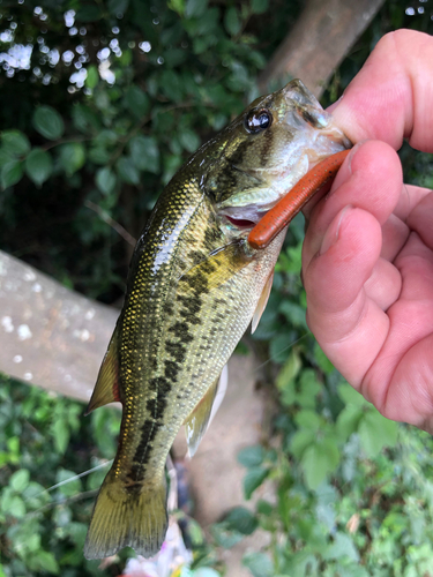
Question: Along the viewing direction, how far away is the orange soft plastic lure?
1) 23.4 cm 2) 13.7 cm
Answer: 2

